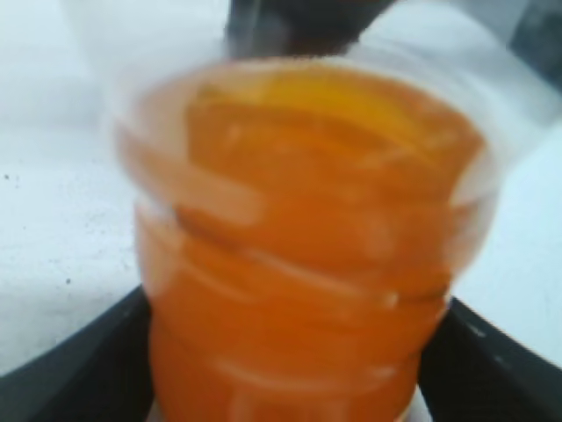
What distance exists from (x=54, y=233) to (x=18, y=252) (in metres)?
0.01

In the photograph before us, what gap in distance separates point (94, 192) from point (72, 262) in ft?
0.10

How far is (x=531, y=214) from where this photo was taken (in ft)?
0.53

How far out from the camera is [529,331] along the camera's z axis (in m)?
0.12

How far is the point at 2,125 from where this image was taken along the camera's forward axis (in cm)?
17.6

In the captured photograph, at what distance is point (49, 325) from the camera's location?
117 mm

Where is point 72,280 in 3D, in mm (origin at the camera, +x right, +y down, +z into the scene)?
(-61, 25, 127)

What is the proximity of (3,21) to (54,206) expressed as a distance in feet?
0.51

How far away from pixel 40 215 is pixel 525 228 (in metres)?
0.17

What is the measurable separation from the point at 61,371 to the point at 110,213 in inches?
3.13

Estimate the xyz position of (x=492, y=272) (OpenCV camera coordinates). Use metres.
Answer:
(0.067, 0.024, 0.139)

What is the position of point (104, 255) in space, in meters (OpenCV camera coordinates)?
(-0.055, 0.018, 0.135)

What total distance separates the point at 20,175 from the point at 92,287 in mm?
59

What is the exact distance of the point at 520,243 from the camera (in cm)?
14.9

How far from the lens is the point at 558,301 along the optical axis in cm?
13.2

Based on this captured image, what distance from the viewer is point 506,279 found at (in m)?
0.14

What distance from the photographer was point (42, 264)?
0.13 m

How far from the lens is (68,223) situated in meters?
0.14
